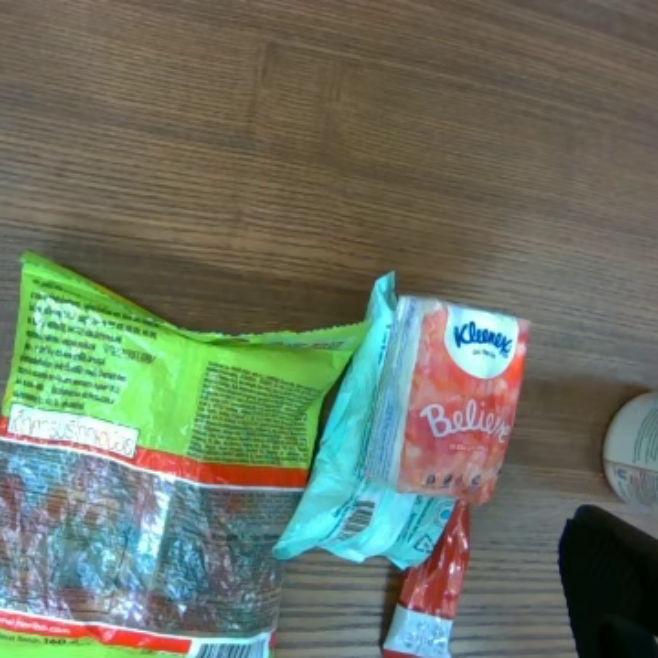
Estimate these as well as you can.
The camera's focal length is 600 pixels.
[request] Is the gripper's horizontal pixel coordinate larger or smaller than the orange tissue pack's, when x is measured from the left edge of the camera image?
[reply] Smaller.
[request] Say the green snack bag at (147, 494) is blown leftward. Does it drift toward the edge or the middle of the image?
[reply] The edge.
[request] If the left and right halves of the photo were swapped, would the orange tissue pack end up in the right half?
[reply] No.
